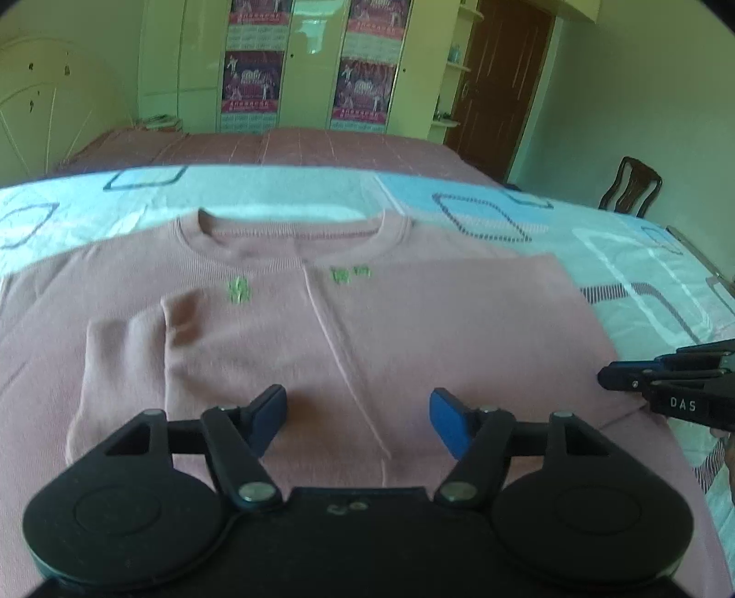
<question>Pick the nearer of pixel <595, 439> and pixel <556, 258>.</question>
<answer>Pixel <595, 439>.</answer>
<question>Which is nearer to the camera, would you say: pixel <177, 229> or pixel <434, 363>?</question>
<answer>Pixel <434, 363>.</answer>
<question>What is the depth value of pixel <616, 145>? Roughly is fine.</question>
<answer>182 cm.</answer>
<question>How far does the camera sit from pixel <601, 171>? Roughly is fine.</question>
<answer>204 cm.</answer>
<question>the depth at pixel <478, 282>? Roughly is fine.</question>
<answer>27 cm.</answer>
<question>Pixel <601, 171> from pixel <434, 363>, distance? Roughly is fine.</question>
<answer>287 cm.</answer>
